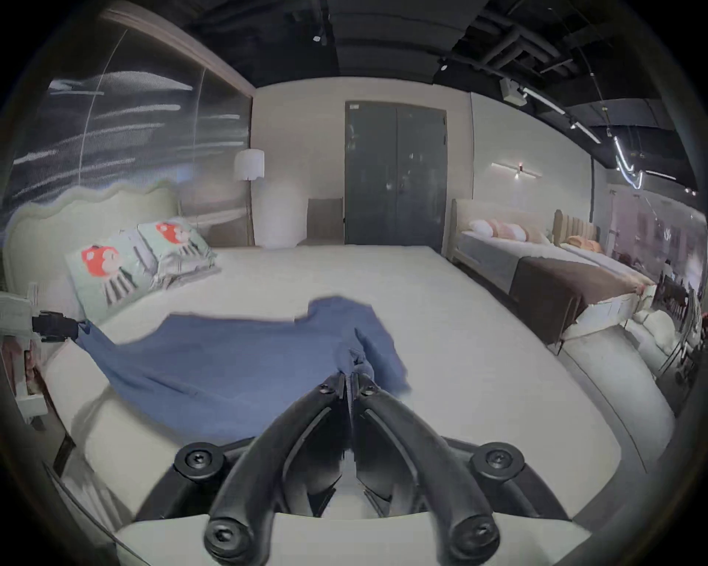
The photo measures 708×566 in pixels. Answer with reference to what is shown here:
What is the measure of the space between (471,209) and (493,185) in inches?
26.99

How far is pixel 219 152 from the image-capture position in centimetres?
176.7

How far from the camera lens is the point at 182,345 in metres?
0.354

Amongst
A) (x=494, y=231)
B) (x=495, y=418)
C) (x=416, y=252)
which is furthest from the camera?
(x=494, y=231)

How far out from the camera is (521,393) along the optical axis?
0.912 ft

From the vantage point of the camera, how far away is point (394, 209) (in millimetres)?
2774

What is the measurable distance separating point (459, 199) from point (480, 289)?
96.40 inches

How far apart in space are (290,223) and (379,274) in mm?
2342

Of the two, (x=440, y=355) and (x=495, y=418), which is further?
(x=440, y=355)

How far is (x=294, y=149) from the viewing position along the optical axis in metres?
2.430

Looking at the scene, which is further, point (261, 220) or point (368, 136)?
point (261, 220)

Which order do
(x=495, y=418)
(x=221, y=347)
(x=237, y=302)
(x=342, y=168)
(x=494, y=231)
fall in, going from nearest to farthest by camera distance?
(x=495, y=418) → (x=221, y=347) → (x=237, y=302) → (x=494, y=231) → (x=342, y=168)

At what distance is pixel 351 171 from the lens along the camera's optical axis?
8.439ft

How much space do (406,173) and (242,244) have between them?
96.00 inches

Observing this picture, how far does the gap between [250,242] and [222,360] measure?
284.4cm

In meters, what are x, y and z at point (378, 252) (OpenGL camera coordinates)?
(0.146, 0.186, -1.215)

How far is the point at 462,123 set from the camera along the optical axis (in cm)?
221.8

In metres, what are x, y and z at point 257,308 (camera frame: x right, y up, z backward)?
(-0.291, -0.072, -0.588)

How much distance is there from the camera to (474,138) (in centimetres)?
227.6

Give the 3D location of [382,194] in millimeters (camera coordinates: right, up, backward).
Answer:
(396, 1237, -2689)

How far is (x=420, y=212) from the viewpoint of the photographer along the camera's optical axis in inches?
109.36

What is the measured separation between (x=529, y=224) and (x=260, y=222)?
415.4cm
